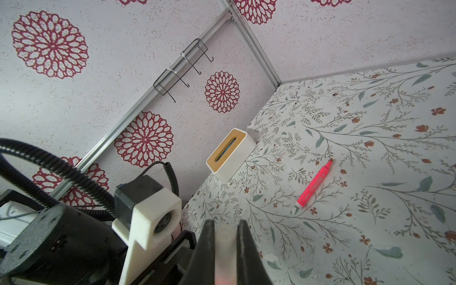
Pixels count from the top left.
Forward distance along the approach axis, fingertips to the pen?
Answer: 20.6 cm.
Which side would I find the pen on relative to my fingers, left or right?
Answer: Right.
